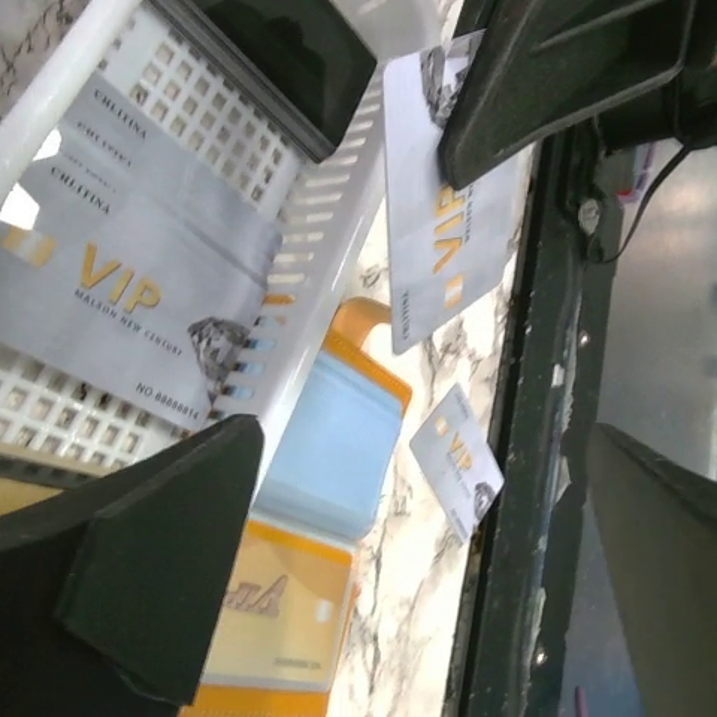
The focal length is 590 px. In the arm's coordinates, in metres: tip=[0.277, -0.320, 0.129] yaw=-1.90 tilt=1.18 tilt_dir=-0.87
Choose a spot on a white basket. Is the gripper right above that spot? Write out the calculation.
White basket: pixel (18, 402)
Spot straight below the gripper: (261, 428)
Offset right in the picture ≈ -0.059 m
Offset up in the picture ≈ 0.008 m
Picture right, in the arm's axes = (cos(yaw), sin(yaw)) = (cos(-1.90), sin(-1.90)) = (-0.323, -0.946)
Picture up, in the arm's axes = (-sin(yaw), cos(yaw)) = (0.946, -0.323)
Move = offset right * picture right + offset up * picture up = -0.059 * (-0.323, -0.946) + 0.008 * (0.946, -0.323) = (0.027, 0.053) m
New position = tip + move = (0.277, -0.320) + (0.027, 0.053) = (0.304, -0.267) m
Distance to move = sqrt(0.027^2 + 0.053^2) = 0.059 m
Lined up (within 0.02 m)? 0.059 >= 0.02, so no
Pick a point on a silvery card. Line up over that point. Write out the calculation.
Silvery card: pixel (118, 269)
Spot straight below the gripper: (261, 428)
Offset right in the picture ≈ -0.038 m
Offset up in the picture ≈ 0.049 m
Picture right, in the arm's axes = (cos(yaw), sin(yaw)) = (cos(-1.90), sin(-1.90)) = (-0.323, -0.946)
Picture up, in the arm's axes = (-sin(yaw), cos(yaw)) = (0.946, -0.323)
Move = offset right * picture right + offset up * picture up = -0.038 * (-0.323, -0.946) + 0.049 * (0.946, -0.323) = (0.059, 0.020) m
New position = tip + move = (0.277, -0.320) + (0.059, 0.020) = (0.336, -0.300) m
Distance to move = sqrt(0.059^2 + 0.020^2) = 0.062 m
Already lined up (within 0.02 m)? 0.062 >= 0.02, so no
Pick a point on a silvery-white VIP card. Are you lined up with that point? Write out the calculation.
Silvery-white VIP card: pixel (454, 456)
Spot straight below the gripper: (261, 428)
Offset right in the picture ≈ 0.159 m
Offset up in the picture ≈ -0.027 m
Picture right, in the arm's axes = (cos(yaw), sin(yaw)) = (cos(-1.90), sin(-1.90)) = (-0.323, -0.946)
Picture up, in the arm's axes = (-sin(yaw), cos(yaw)) = (0.946, -0.323)
Move = offset right * picture right + offset up * picture up = 0.159 * (-0.323, -0.946) + (-0.027) * (0.946, -0.323) = (-0.077, -0.142) m
New position = tip + move = (0.277, -0.320) + (-0.077, -0.142) = (0.200, -0.462) m
Distance to move = sqrt((-0.077)^2 + (-0.142)^2) = 0.162 m
Lined up (within 0.02 m)? 0.162 >= 0.02, so no
